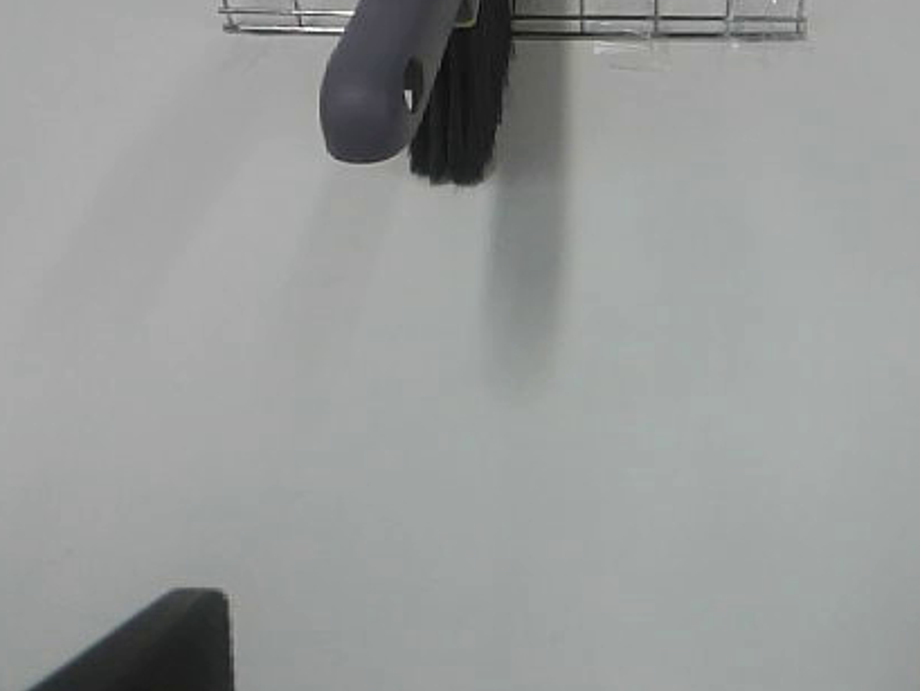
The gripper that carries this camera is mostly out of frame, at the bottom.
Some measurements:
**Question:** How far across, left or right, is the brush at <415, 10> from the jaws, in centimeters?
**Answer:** My estimate is 4.9 cm left.

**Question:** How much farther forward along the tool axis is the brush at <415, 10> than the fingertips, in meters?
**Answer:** Something like 0.287 m.

